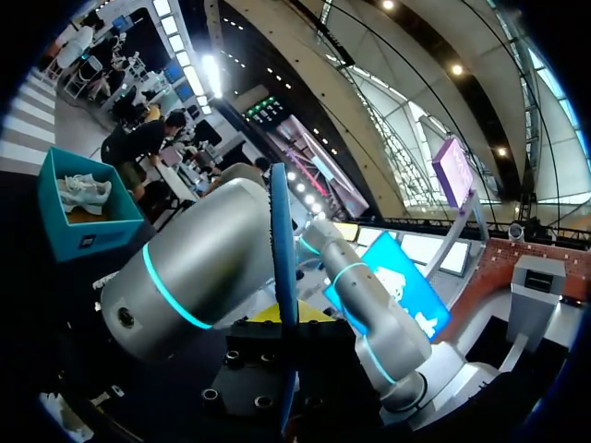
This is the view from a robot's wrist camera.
Operator: Between the spot at x=223, y=128 and the spot at x=181, y=170, what's closest to the camera?
[a] the spot at x=181, y=170
[b] the spot at x=223, y=128
Robot: a
Operator: Determine the distance from the spot at x=417, y=294 to the spot at x=223, y=128.
[a] 30.88 m
[b] 6.76 m
[c] 14.45 m
Robot: b
Operator: Which is the far one, the spot at x=444, y=277 or the spot at x=379, y=123?
[a] the spot at x=444, y=277
[b] the spot at x=379, y=123
Robot: b
Operator: Work out how far the spot at x=269, y=145 is from the spot at x=181, y=170.
[a] 4.08 m
[b] 1.98 m
[c] 0.96 m
Robot: a
Operator: Find which of the spot at x=269, y=145 and the spot at x=416, y=257 lies farther from the camera.
[a] the spot at x=269, y=145
[b] the spot at x=416, y=257
Robot: a
Operator: the depth at the spot at x=417, y=294?
[a] 0.17 m
[b] 1.21 m
[c] 0.33 m
[d] 0.63 m
Robot: b
Operator: Estimate the distance that separates the spot at x=444, y=277 and the spot at x=379, y=123.
[a] 9.91 m
[b] 4.65 m
[c] 2.18 m
Robot: b
